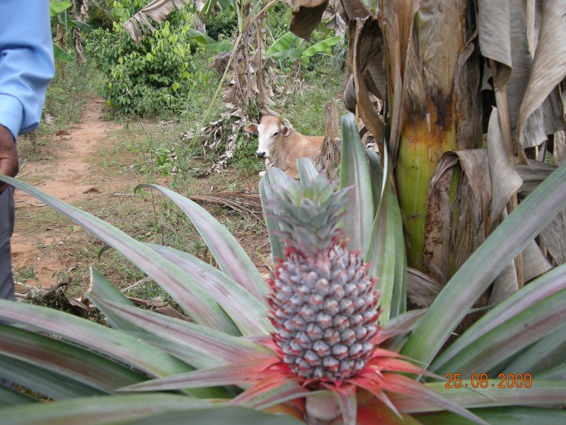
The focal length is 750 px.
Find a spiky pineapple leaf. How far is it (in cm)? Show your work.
Position in the image: (189, 338)
Edge pixels: (106, 307), (269, 354)
Apparent span = sqrt((269 - 106)^2 + (354 - 307)^2) = 170 px
True span: about 16.9 cm
Depth = focal length * true span / apparent span = 750 * 16.9 / 170 = 74.6 cm
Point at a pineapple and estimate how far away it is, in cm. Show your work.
Position in the image: (320, 287)
Edge pixels: (307, 185), (332, 383)
Apparent span = sqrt((332 - 307)^2 + (383 - 185)^2) = 200 px
True span: about 19.1 cm
Depth = focal length * true span / apparent span = 750 * 19.1 / 200 = 71.6 cm
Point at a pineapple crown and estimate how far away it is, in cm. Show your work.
Position in the image: (309, 213)
Edge pixels: (288, 244), (330, 182)
Apparent span = sqrt((330 - 288)^2 + (244 - 182)^2) = 75 px
True span: about 7.0 cm
Depth = focal length * true span / apparent span = 750 * 7.0 / 75 = 70.0 cm
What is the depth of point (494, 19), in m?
0.803
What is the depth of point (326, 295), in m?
0.714
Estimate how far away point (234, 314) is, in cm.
78.7
